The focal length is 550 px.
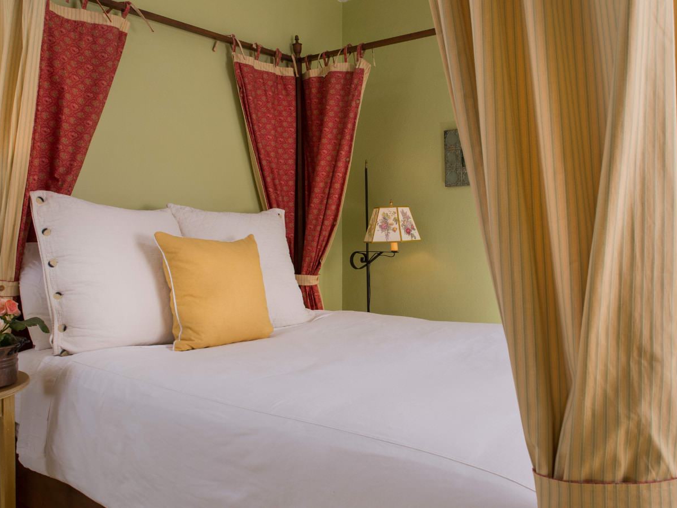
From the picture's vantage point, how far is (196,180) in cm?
312

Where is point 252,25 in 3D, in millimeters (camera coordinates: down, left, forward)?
(-1440, 539, 3470)

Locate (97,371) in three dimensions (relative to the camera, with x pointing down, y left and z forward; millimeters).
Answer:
(383, 784, 1813)

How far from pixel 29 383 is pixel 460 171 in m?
2.63

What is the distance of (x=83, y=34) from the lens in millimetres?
2490

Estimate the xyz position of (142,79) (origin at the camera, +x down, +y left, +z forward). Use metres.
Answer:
(-0.90, 1.01, 2.86)

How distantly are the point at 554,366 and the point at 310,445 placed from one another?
66 centimetres

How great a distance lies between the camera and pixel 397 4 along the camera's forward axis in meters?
3.78

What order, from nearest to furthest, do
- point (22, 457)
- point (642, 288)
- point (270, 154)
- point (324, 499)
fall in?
point (642, 288) < point (324, 499) < point (22, 457) < point (270, 154)

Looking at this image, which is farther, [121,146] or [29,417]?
[121,146]

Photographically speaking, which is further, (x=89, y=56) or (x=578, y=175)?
(x=89, y=56)

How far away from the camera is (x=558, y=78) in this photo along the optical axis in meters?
0.73

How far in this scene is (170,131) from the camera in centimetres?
298

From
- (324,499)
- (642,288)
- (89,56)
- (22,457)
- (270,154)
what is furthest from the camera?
(270,154)

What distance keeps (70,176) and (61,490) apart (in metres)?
1.26

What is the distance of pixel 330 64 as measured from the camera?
350 centimetres

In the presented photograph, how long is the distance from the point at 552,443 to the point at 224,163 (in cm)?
283

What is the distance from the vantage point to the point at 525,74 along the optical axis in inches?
29.6

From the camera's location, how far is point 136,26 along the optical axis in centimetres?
283

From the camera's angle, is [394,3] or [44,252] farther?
[394,3]

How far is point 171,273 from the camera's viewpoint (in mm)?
2180

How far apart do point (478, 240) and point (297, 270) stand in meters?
1.17

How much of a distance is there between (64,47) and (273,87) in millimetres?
1293
